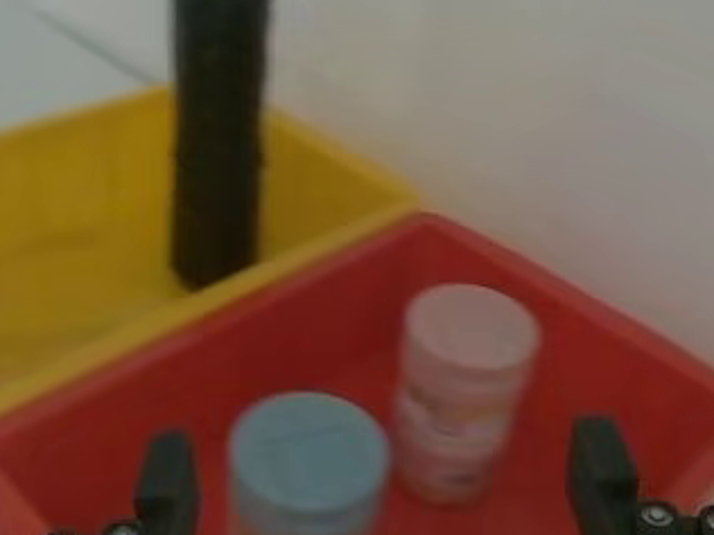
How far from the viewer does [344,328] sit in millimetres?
400

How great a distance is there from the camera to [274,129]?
0.477 meters

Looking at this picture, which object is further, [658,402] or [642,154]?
[642,154]

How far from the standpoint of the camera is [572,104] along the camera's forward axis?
41.0cm

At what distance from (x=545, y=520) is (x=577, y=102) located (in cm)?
18.7

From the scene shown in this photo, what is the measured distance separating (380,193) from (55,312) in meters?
0.169

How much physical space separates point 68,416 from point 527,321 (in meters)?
0.168

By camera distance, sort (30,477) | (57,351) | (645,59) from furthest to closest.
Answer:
(57,351)
(645,59)
(30,477)

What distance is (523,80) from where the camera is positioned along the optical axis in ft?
1.392

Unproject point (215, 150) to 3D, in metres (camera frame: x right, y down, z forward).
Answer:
(-0.063, -0.052, 0.395)

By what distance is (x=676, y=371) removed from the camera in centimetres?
34.3

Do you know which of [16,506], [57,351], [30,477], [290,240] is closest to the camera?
[16,506]

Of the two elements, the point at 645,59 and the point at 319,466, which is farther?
the point at 645,59

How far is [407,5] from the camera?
1.501 ft

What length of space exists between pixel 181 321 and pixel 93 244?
162mm

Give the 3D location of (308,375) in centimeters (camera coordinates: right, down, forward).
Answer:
(-2.2, 4.8, 39.6)

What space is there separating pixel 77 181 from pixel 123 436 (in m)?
0.192

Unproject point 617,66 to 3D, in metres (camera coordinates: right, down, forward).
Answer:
(0.114, -0.088, 0.388)

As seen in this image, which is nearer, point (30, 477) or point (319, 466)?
point (319, 466)

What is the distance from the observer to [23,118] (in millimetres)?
591

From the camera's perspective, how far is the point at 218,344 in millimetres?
339

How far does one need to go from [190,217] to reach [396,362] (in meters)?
0.119

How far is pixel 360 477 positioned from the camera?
266 mm
